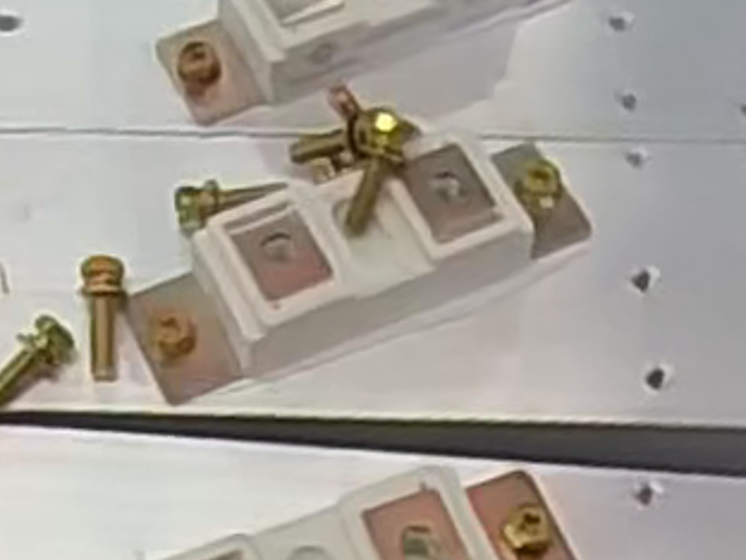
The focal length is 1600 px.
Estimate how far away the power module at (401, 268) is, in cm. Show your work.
Edge pixels: (131, 329), (563, 179)
Real size ≈ 8.7 cm
Size in the image = √((563 - 131)² + (329 - 179)²) = 457 px
Distance = focal length × real size / size in the image = 1600 × 8.7 / 457 = 30.5 cm
